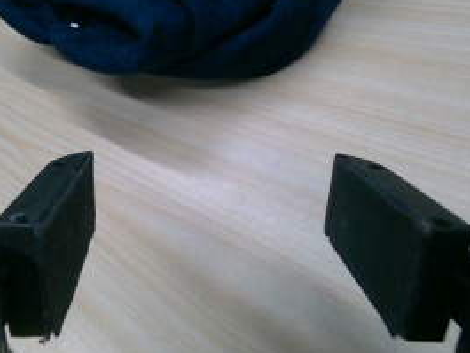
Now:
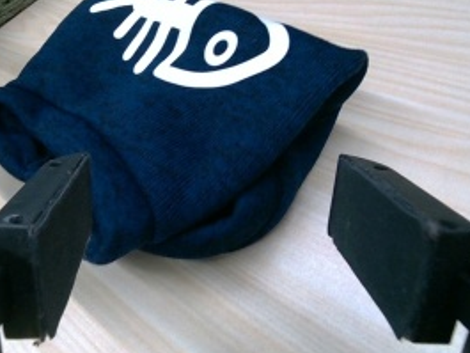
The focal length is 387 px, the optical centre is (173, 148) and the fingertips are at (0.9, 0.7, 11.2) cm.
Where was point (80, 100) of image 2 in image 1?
out of view
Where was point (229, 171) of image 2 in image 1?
out of view
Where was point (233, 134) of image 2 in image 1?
out of view
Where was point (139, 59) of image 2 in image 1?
out of view
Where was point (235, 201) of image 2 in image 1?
[272, 3]
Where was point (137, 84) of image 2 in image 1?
out of view
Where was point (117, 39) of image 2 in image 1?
out of view
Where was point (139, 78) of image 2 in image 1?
out of view
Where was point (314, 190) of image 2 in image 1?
[346, 16]
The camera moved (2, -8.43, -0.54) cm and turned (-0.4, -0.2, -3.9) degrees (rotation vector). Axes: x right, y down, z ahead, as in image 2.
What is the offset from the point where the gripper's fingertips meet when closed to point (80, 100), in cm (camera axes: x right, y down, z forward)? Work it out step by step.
Same point in image 1: out of view, so can't triangulate
Depth by eye ≈ 24.3 cm
Right of the camera = (x − centre x) × depth / focal length = (80 − 173) × 24.3 / 387 = -5.8 cm
Down from the camera = (y − centre y) × depth / focal length = (100 − 148) × 24.3 / 387 = -3.0 cm
From the fingertips = (right, down, depth) − fingertips = (-5.8, -3.0, 24.3) − (0.9, 0.7, 11.2) = (-6.7, -3.7, 13.1) cm
Would closing now pinch that exact spot? no
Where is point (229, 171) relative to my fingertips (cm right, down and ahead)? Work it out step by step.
Same point in image 1: out of view, so can't triangulate
Depth by eye ≈ 16.9 cm
Right of the camera = (x − centre x) × depth / focal length = (229 − 173) × 16.9 / 387 = 2.4 cm
Down from the camera = (y − centre y) × depth / focal length = (171 − 148) × 16.9 / 387 = 1.0 cm
From the fingertips = (right, down, depth) − fingertips = (2.4, 1.0, 16.9) − (0.9, 0.7, 11.2) = (1.5, 0.3, 5.7) cm
Would closing now pinch that exact spot? no
